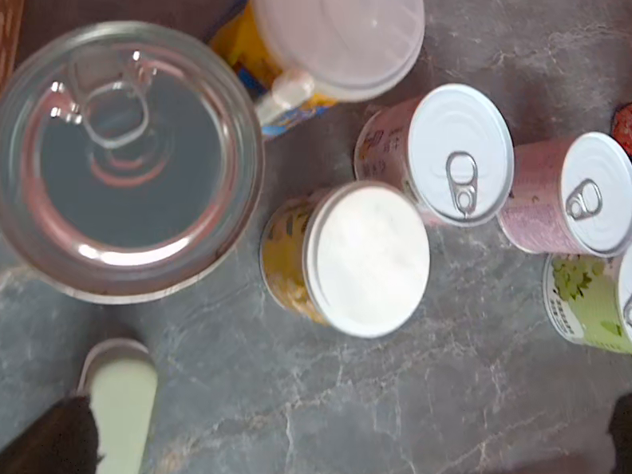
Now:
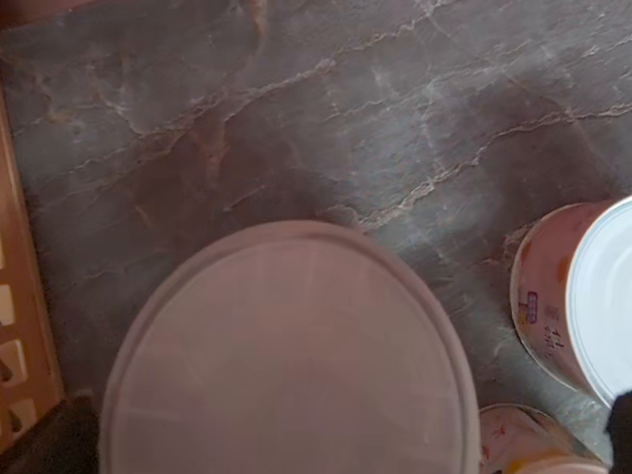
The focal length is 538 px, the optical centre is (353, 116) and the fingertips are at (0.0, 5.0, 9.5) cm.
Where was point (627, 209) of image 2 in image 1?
[454, 93]
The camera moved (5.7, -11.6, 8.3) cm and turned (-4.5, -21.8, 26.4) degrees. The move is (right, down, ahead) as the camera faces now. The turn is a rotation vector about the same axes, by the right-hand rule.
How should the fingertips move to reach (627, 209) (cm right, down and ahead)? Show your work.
Same point in image 1: (454, 93)
Lens distortion: small
Without the rotation = (454, 93) rotated by (4.5, 21.8, -26.4) degrees = (652, -57)
Parallax in y = -57 − 209 = -266 px
Pixels from centre = -57 − 116 = -173 px
Depth = (focal length × move down − pixels from centre × move ahead) ÷ parallax = (538 × (-11.6) − (-173) × 8.3) ÷ (-266) = (-6240.8 − (-1435.9)) ÷ (-266) = -4804.9 ÷ (-266) = 18.1 cm
Right of the camera ≈ 9.3 cm
Down from the camera ≈ 2.9 cm
Offset = (right, down, depth) − fingertips = (9.3, 2.9, 18.1) − (0.0, 5.0, 9.5) = (9.3, -2.1, 8.6) cm
Would closing now pinch that exact spot? no
